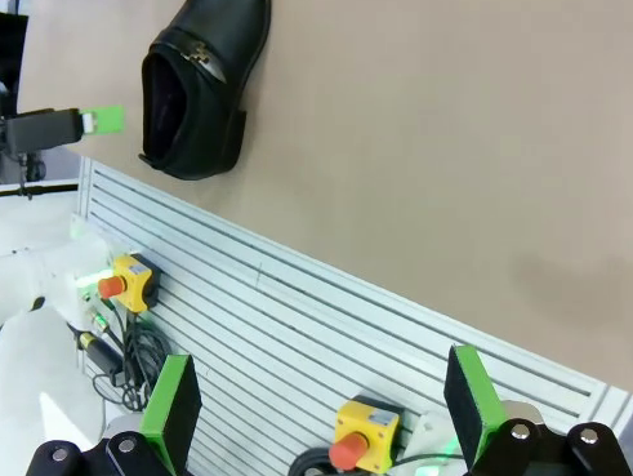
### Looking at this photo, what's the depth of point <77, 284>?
About 79.9 cm

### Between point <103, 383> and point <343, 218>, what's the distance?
About 80.1 cm

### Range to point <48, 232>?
About 108.4 cm

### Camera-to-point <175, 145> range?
About 42.2 cm

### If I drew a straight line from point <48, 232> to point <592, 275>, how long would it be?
About 119.0 cm

